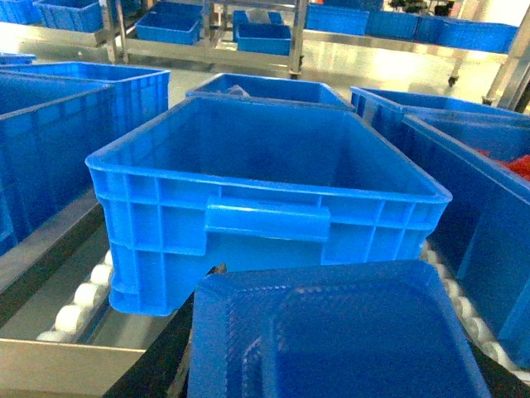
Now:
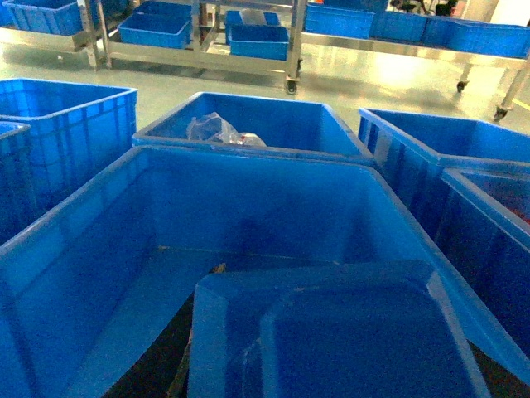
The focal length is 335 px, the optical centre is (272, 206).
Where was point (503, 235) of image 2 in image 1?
[433, 144]
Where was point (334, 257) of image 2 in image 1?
[327, 179]
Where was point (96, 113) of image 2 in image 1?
[145, 85]
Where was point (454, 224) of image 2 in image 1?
[409, 150]
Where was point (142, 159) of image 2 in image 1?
[194, 104]
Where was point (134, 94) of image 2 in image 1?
[168, 74]
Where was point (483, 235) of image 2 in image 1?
[424, 150]
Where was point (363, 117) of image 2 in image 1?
[353, 93]
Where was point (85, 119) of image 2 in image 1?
[139, 88]
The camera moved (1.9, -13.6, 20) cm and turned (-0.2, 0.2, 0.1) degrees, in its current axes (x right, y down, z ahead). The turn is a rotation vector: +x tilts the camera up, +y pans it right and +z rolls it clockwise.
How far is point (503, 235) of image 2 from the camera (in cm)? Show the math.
In image 1: (433, 144)
Lens distortion: small
Corrected for the turn = (433, 144) rotated by (0.2, -0.2, -0.1) degrees = (432, 143)
Parallax in y = 143 - 235 = -92 px
Pixels from centre = 143 - 206 = -63 px
Depth = (focal length * move down - pixels from centre * move ahead) / parallax = (335 * (-13.6) - (-63) * 20) / (-92) = (-4556 - (-1260)) / (-92) = -3296 / (-92) = 35.8 cm
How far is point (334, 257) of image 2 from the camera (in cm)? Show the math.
In image 1: (327, 179)
Lens distortion: small
Corrected for the turn = (327, 179) rotated by (0.2, -0.2, -0.1) degrees = (326, 178)
Parallax in y = 178 - 257 = -79 px
Pixels from centre = 178 - 206 = -28 px
Depth = (focal length * move down - pixels from centre * move ahead) / parallax = (335 * (-13.6) - (-28) * 20) / (-79) = (-4556 - (-560)) / (-79) = -3996 / (-79) = 50.6 cm
